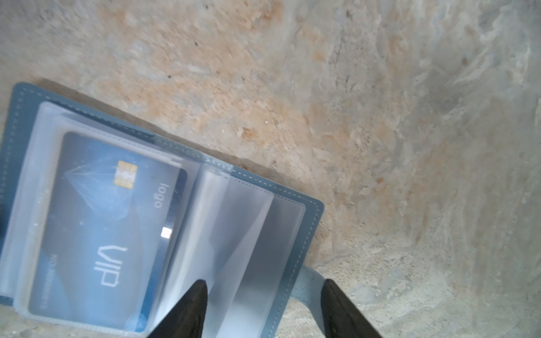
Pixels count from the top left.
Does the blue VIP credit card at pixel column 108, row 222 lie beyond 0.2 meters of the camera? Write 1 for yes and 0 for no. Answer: 0
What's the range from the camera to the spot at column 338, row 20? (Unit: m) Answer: 0.111
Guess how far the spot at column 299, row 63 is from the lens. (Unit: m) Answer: 0.110
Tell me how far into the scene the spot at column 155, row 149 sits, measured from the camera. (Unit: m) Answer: 0.093
